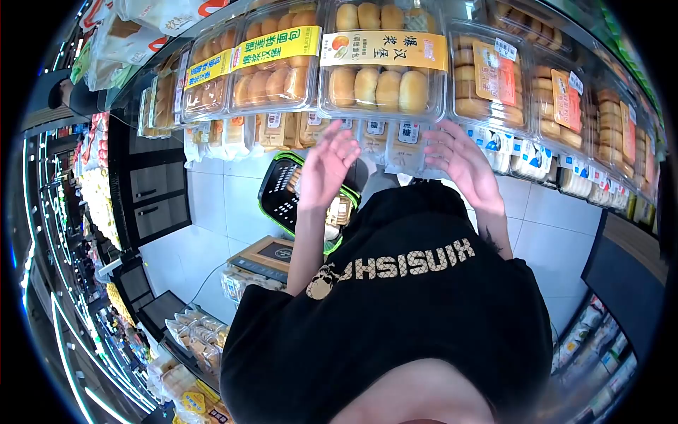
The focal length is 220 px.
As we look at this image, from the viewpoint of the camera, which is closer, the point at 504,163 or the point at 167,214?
the point at 504,163

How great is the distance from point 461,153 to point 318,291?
25.5 centimetres

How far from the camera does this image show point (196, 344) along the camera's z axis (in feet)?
2.29

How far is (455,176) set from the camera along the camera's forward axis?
29.2 cm

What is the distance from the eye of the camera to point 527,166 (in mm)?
471

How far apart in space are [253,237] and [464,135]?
1.99 meters

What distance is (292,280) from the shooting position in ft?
1.28

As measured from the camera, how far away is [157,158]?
4.860 ft

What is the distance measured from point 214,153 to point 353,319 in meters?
0.97

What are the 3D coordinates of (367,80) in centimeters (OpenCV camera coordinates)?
(3.1, -17.0, 24.5)

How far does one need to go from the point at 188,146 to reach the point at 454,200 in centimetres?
106.5

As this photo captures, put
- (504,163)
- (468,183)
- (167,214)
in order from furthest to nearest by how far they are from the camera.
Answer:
(167,214) > (504,163) > (468,183)

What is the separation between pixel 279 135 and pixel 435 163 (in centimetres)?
56.1

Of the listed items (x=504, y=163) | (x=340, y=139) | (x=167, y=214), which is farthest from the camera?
(x=167, y=214)

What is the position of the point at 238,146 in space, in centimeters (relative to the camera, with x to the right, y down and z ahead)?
(-38.2, -23.3, 69.1)

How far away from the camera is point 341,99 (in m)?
0.27

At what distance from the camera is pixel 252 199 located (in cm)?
175.9

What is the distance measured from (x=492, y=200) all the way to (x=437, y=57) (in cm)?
20.3

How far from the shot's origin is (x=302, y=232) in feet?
1.19

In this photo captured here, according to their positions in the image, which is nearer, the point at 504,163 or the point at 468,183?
the point at 468,183

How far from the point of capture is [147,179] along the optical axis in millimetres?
1420

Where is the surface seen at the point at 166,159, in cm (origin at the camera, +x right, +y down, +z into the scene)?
(-175.9, -51.4, 158.0)
